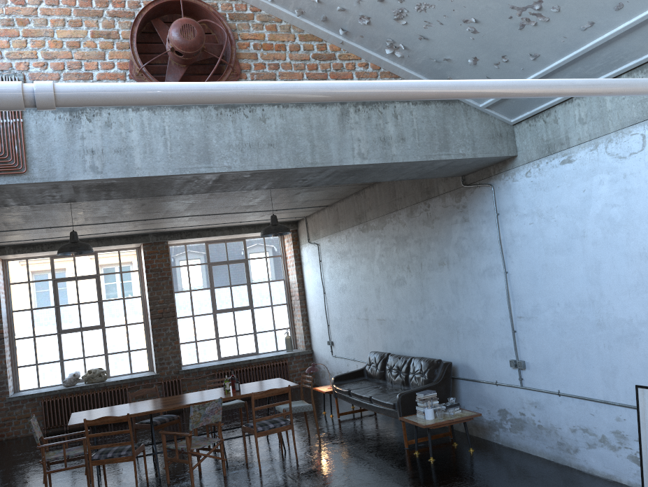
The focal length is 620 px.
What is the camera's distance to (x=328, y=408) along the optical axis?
11456mm

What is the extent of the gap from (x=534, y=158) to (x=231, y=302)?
9.60 m

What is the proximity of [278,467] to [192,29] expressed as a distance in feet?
17.7

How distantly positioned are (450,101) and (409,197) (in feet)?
9.21

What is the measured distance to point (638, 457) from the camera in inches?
228

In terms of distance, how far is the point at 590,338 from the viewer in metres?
6.23

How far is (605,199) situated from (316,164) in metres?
2.76

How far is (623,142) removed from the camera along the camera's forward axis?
5.64 metres

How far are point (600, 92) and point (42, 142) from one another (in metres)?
4.40

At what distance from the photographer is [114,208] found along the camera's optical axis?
9.87 m

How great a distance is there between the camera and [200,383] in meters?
13.7

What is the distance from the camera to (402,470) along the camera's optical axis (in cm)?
722

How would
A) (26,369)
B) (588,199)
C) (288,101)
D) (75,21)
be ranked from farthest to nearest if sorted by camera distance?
(26,369)
(588,199)
(75,21)
(288,101)

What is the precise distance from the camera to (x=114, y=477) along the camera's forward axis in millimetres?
8423

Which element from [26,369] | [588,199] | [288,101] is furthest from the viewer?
[26,369]

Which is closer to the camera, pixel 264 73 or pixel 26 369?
pixel 264 73

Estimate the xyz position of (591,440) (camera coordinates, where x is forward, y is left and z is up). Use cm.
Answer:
(635, -272, -200)

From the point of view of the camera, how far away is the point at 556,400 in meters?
6.79

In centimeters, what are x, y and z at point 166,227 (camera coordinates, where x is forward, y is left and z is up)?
(1297, 332, 33)

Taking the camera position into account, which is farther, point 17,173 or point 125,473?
point 125,473

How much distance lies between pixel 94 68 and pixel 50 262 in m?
9.12

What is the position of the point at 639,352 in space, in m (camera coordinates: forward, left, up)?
(5.68, -2.86, -0.99)
